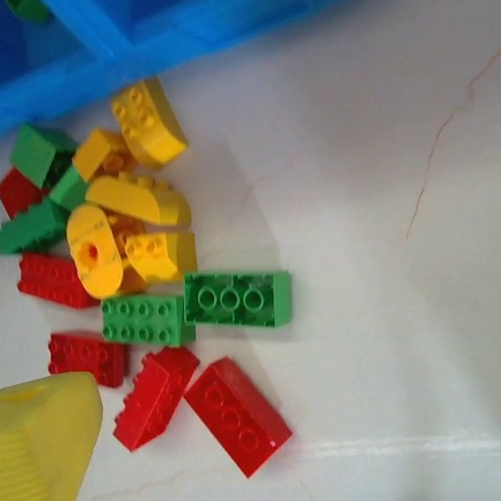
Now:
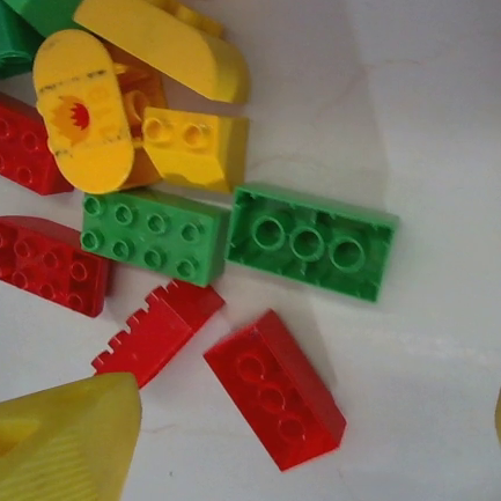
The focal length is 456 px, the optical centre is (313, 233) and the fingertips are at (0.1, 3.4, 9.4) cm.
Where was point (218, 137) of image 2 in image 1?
[167, 245]
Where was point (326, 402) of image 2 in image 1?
[271, 416]
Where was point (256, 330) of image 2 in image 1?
[213, 368]
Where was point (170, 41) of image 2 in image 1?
[134, 197]
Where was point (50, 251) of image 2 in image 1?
[85, 346]
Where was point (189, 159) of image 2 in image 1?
[154, 262]
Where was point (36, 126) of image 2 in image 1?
[72, 266]
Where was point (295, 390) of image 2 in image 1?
[244, 408]
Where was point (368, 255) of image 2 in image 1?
[265, 297]
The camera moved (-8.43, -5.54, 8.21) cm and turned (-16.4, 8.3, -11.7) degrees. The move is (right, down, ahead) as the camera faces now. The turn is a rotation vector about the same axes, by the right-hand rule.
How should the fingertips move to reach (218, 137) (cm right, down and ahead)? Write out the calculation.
Same point in image 1: (167, 245)
Lens distortion: small
Without the rotation = (167, 245) rotated by (16.4, -8.3, 11.7) degrees = (96, 68)
Shift in x = 96 - 218 = -122 px
Pixels from centre = 96 - 313 = -217 px
Depth = (focal length × move right - pixels from centre × move ahead) / shift = (456 × (-8.43) - (-217) × 8.21) / (-122) = (-3844.08 - (-1781.57)) / (-122) = -2062.51 / (-122) = 16.9 cm
Right of the camera = (x - centre x) × depth / focal length = (218 - 313) × 16.9 / 456 = -3.5 cm
Down from the camera = (y - centre y) × depth / focal length = (137 - 233) × 16.9 / 456 = -3.6 cm
Offset = (right, down, depth) - fingertips = (-3.5, -3.6, 16.9) - (0.1, 3.4, 9.4) = (-3.6, -7.0, 7.5) cm
Is that point where the fingertips would close? no
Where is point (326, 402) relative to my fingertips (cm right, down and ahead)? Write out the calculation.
Same point in image 1: (271, 416)
Lens distortion: small
Without the rotation = (271, 416) rotated by (16.4, -8.3, 11.7) degrees = (186, 262)
Shift in x = 186 - 326 = -140 px
Pixels from centre = 186 - 313 = -127 px
Depth = (focal length × move right - pixels from centre × move ahead) / shift = (456 × (-8.43) - (-127) × 8.21) / (-140) = (-3844.08 - (-1042.67)) / (-140) = -2801.41 / (-140) = 20.0 cm
Right of the camera = (x - centre x) × depth / focal length = (326 - 313) × 20.0 / 456 = 0.6 cm
Down from the camera = (y - centre y) × depth / focal length = (402 - 233) × 20.0 / 456 = 7.4 cm
Offset = (right, down, depth) - fingertips = (0.6, 7.4, 20.0) - (0.1, 3.4, 9.4) = (0.5, 4.0, 10.6) cm
Is that point where the fingertips would close? no
